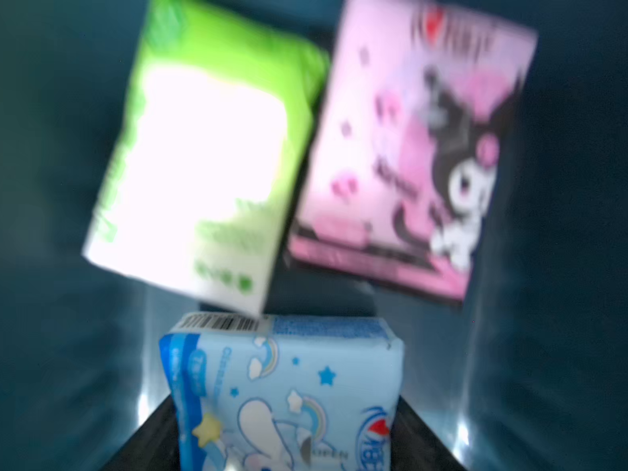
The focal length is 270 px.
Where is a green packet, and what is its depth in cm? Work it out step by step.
Location: (186, 228)
Opposite edges: (122, 129), (296, 177)
Size in the image = √((296 - 122)² + (177 - 129)²) = 180 px
True size ≈ 4.7 cm
Depth = focal length · true size / size in the image = 270 · 4.7 / 180 = 7.0 cm
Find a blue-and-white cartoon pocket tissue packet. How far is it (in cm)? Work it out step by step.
Location: (285, 386)
Opposite edges: (172, 395), (398, 395)
Size in the image = 398 - 172 = 226 px
True size ≈ 6.3 cm
Depth = focal length · true size / size in the image = 270 · 6.3 / 226 = 7.5 cm
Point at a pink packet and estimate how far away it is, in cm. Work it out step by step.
Location: (431, 65)
Opposite edges: (321, 118), (496, 166)
Size in the image = √((496 - 321)² + (166 - 118)²) = 181 px
True size ≈ 4.6 cm
Depth = focal length · true size / size in the image = 270 · 4.6 / 181 = 6.9 cm
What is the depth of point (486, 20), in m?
0.07
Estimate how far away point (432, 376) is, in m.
0.10
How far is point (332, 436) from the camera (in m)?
0.08
